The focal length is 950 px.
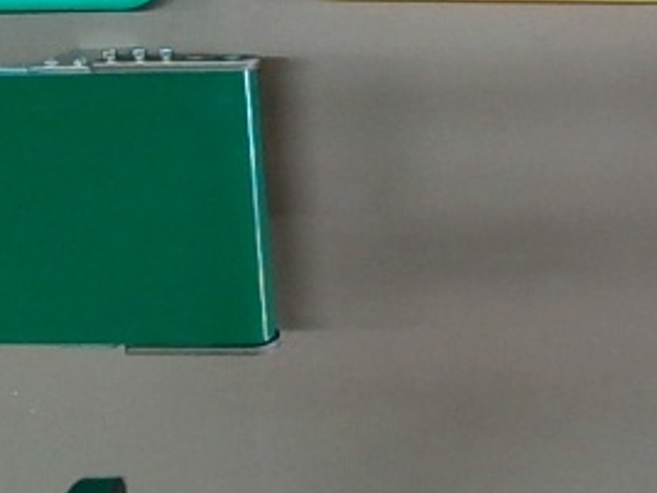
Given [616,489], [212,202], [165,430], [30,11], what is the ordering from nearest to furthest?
1. [212,202]
2. [30,11]
3. [616,489]
4. [165,430]

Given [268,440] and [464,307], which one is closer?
[464,307]

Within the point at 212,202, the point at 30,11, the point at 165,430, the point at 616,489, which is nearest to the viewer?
the point at 212,202

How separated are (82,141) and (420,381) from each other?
247mm

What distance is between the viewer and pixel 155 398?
2.082 ft

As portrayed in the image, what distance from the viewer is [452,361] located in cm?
59.1

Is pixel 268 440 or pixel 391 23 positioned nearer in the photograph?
pixel 391 23

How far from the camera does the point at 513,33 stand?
514 mm

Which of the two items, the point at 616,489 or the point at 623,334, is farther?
the point at 616,489

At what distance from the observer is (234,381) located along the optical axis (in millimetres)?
621

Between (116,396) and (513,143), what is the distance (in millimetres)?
301

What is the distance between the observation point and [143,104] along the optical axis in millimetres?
498

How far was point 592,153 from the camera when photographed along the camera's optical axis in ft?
1.74

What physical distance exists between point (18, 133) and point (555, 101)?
287mm

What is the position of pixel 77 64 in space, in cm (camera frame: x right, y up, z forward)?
(-12.8, 9.5, 51.2)

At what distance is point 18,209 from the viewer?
0.53 meters

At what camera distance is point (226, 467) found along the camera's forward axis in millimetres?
645

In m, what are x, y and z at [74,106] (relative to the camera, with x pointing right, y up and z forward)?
(-0.127, 0.072, 0.504)

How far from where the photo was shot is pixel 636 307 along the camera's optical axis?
1.832ft

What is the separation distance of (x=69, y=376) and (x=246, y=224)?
0.20 metres

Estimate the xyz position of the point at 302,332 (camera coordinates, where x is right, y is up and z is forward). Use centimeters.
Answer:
(-1.4, -5.2, 60.1)

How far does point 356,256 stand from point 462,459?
15.2 centimetres

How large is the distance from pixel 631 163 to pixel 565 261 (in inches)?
2.81
